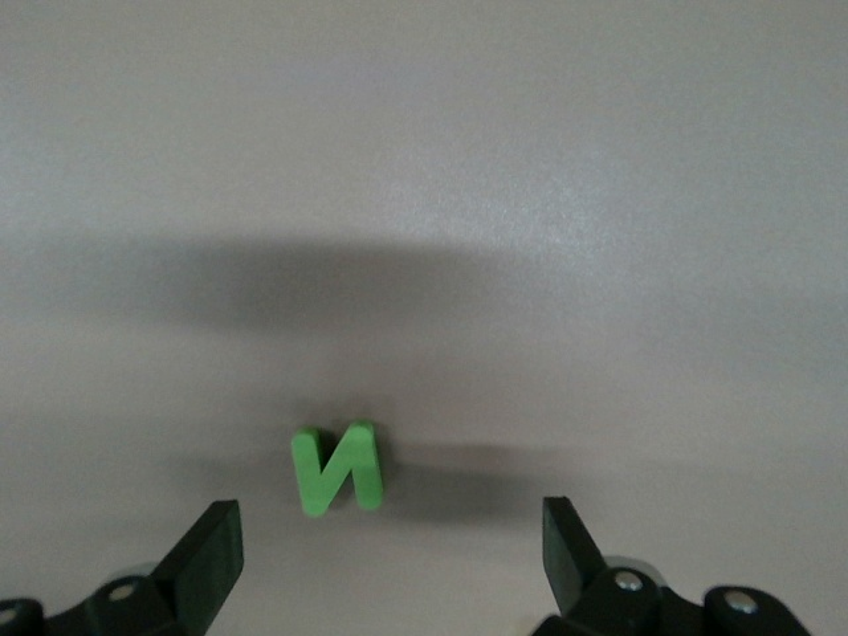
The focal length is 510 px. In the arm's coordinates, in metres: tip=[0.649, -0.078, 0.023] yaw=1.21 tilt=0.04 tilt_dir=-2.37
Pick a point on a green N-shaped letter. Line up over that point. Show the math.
Green N-shaped letter: at (319, 482)
Spot straight below the gripper: (399, 472)
Offset right in the image ≈ -0.028 m
Offset up in the image ≈ -0.001 m
Image right, in the arm's axes = (cos(yaw), sin(yaw)) = (cos(1.21), sin(1.21)) = (0.353, 0.936)
Image up, in the arm's axes = (-sin(yaw), cos(yaw)) = (-0.936, 0.353)
Move = offset right × image right + offset up × image up = -0.028 × (0.353, 0.936) + (-0.001) × (-0.936, 0.353) = (-0.009, -0.027) m
Target = tip + move = (0.649, -0.078) + (-0.009, -0.027) = (0.640, -0.105) m
Distance to move = √((-0.009)² + (-0.027)²) = 0.028 m
Lined up before moving (within 0.02 m)? 0.028 ≥ 0.02, so no
